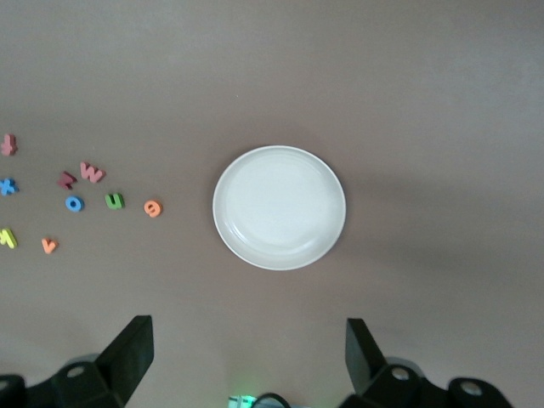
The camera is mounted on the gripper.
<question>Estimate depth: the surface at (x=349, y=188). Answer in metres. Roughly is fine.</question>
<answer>I'd say 0.50 metres.</answer>
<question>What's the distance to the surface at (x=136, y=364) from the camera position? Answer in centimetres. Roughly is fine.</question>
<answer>It's roughly 13 centimetres from the lens.</answer>
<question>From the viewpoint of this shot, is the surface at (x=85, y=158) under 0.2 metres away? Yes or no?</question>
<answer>No</answer>
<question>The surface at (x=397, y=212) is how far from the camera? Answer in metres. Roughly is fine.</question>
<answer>0.51 metres or so.</answer>
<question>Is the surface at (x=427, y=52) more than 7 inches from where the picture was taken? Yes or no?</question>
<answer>Yes</answer>
